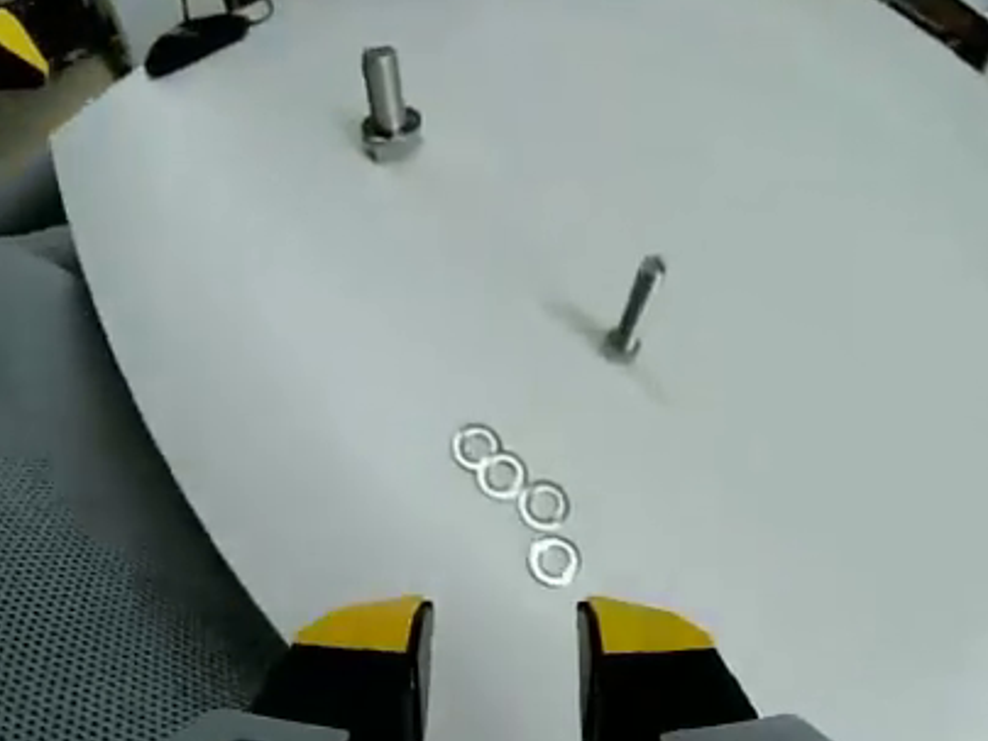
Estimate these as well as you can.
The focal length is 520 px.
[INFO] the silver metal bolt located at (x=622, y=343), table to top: 5.8 centimeters.
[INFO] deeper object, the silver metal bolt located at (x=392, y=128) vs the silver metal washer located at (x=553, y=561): The silver metal bolt.
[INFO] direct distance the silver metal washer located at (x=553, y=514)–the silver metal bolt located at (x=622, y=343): 7.6 centimeters.
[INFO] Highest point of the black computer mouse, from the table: 2.8 centimeters.
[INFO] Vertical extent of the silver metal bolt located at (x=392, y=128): 6.6 centimeters.
